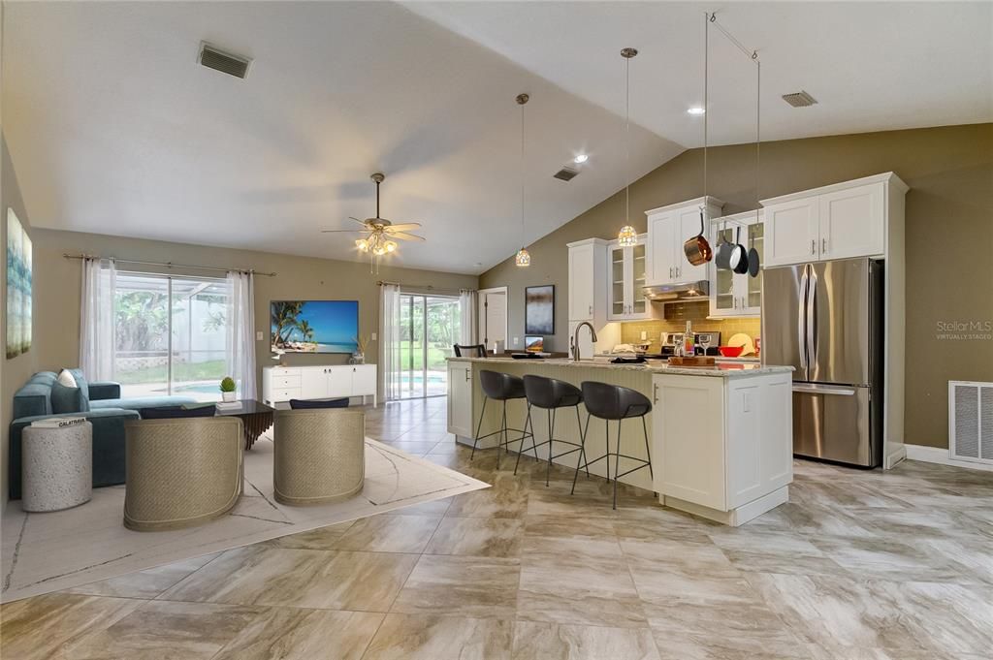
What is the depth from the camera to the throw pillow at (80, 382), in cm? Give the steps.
Edge pixels: (74, 368), (89, 399)
Physical size across the line of sight ~ 33.9 cm
Apparent size = sqrt((89 - 74)**2 + (399 - 368)**2) = 34 px
Focal length ~ 490 px
Depth = focal length * physical size / apparent size = 490 * 33.9 / 34 = 488.6 cm
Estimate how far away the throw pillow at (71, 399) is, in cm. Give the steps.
Edge pixels: (50, 400), (87, 400)
Physical size across the line of sight ~ 29.9 cm
Apparent size = 87 - 50 = 37 px
Depth = focal length * physical size / apparent size = 490 * 29.9 / 37 = 396.0 cm
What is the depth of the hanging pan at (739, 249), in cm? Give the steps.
Edge pixels: (739, 226), (739, 274)
Physical size across the line of sight ~ 35.8 cm
Apparent size = 274 - 226 = 48 px
Depth = focal length * physical size / apparent size = 490 * 35.8 / 48 = 365.5 cm
